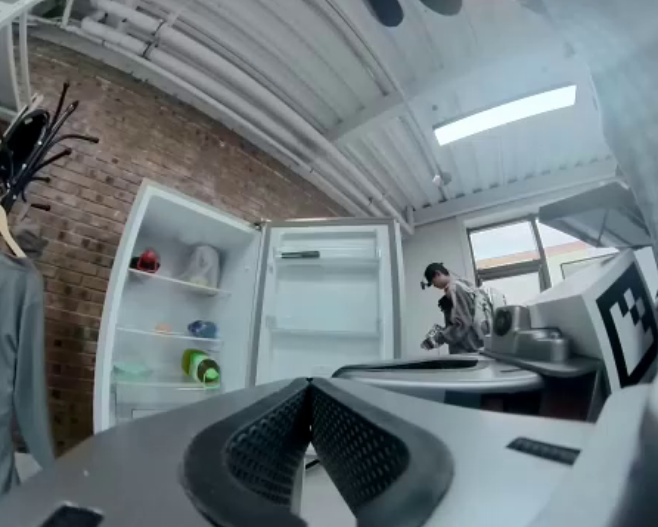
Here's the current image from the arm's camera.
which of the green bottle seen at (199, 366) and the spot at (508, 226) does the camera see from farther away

the spot at (508, 226)

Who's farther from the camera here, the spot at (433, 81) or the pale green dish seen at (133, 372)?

the spot at (433, 81)

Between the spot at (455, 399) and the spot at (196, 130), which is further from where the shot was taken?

the spot at (196, 130)

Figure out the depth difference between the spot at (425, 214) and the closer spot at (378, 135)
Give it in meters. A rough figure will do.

1.0 metres

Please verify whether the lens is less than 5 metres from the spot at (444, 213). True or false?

true

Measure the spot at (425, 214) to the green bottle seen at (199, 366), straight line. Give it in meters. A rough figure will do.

3.1 metres

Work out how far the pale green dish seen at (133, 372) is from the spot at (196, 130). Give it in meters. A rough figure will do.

1.5 metres

